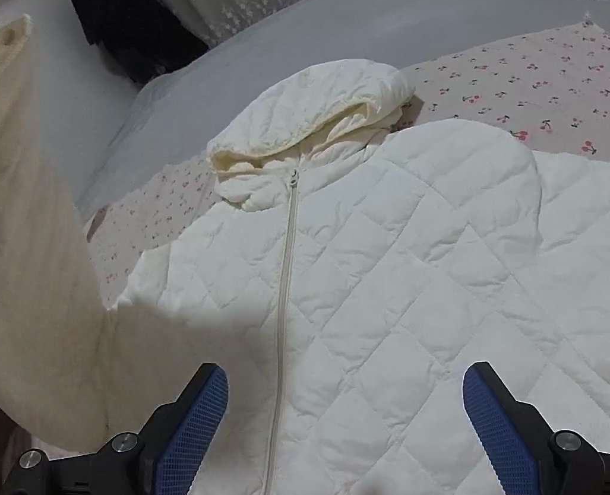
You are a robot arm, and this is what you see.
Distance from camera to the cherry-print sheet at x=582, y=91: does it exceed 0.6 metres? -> no
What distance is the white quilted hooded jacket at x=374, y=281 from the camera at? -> 24.3 centimetres
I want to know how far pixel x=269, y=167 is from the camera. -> 40.5 centimetres
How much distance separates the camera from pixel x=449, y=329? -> 19.7 centimetres
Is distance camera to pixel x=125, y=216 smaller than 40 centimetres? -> no
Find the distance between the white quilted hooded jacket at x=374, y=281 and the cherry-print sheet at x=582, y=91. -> 29.5 centimetres
